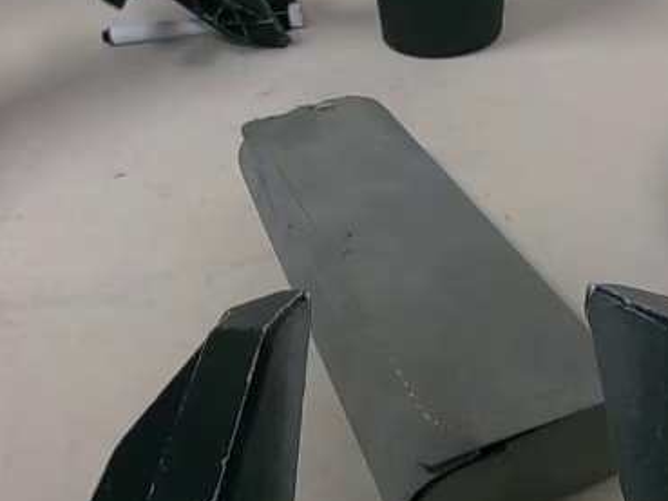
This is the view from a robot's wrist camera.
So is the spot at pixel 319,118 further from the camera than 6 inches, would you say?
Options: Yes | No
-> Yes
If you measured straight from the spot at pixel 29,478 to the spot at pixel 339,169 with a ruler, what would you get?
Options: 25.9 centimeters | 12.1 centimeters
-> 12.1 centimeters
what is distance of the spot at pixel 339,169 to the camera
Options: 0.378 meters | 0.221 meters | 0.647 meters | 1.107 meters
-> 0.221 meters
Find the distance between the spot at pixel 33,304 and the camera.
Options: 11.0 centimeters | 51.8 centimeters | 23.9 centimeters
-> 23.9 centimeters
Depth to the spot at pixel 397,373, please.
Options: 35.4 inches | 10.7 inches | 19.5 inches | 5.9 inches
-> 5.9 inches
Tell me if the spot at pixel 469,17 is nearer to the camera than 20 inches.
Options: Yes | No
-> Yes
